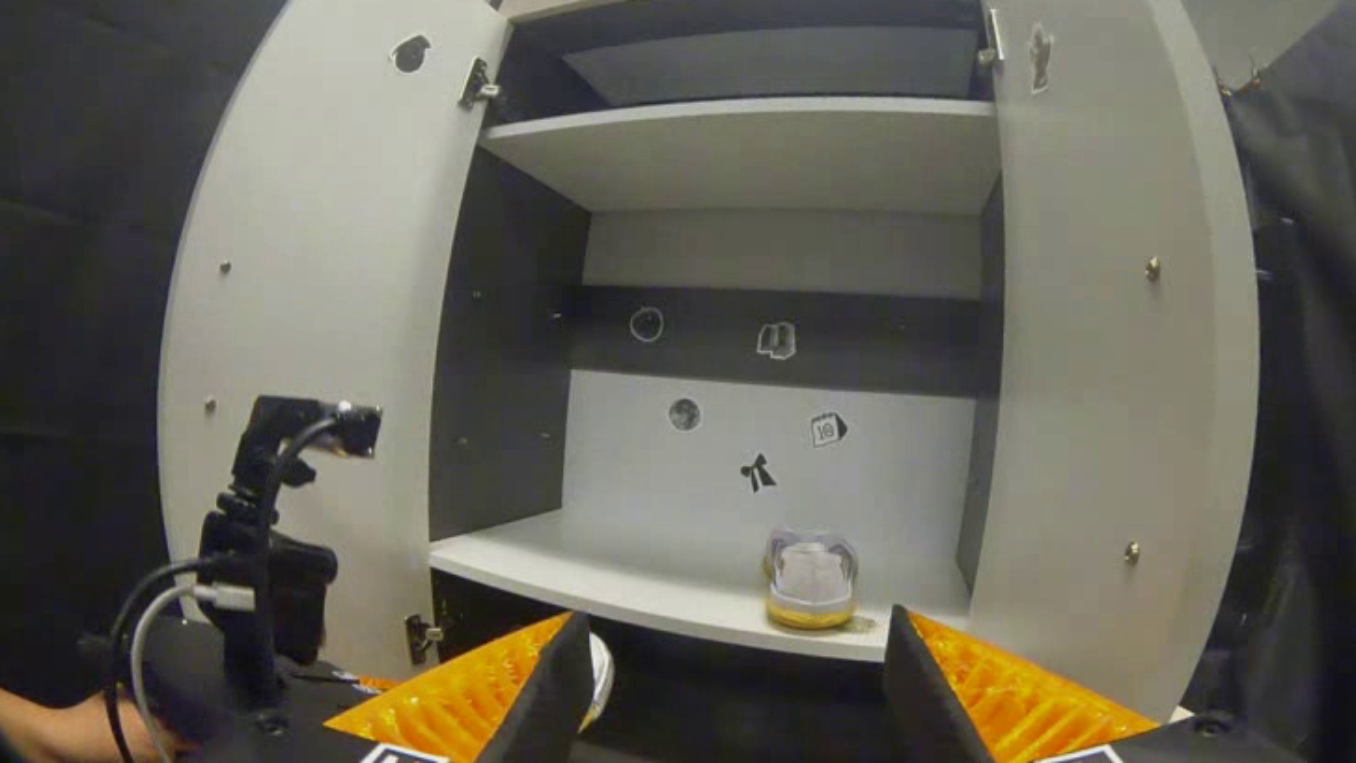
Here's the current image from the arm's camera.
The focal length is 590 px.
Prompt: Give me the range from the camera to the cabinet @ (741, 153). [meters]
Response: 0.525 m.

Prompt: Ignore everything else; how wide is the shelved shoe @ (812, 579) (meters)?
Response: 0.067 m.

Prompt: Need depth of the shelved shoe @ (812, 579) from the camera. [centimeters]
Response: 39.9 cm.

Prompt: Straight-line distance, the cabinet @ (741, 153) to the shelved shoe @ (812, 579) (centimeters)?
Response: 42.4 cm.

